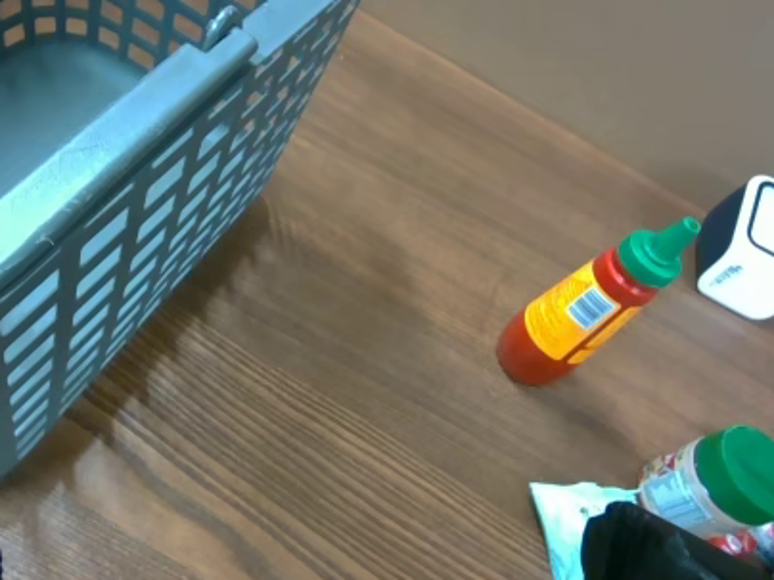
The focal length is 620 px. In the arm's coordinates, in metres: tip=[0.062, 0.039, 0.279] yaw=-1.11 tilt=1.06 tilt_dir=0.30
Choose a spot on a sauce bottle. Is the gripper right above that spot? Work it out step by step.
Sauce bottle: at (577, 314)
Going straight down, the gripper lands: below the image
Offset right in the image ≈ 0.267 m
Offset up in the image ≈ 0.223 m
Image right, in the arm's axes = (cos(yaw), sin(yaw)) = (cos(-1.11), sin(-1.11)) = (0.445, -0.896)
Image up, in the arm's axes = (-sin(yaw), cos(yaw)) = (0.896, 0.445)
Move = offset right × image right + offset up × image up = 0.267 × (0.445, -0.896) + 0.223 × (0.896, 0.445) = (0.319, -0.140) m
Target = tip + move = (0.062, 0.039) + (0.319, -0.140) = (0.381, -0.101) m
Length of the move = √(0.319² + (-0.140)²) = 0.348 m
Lined up (within 0.02 m)? 0.348 ≥ 0.02, so no
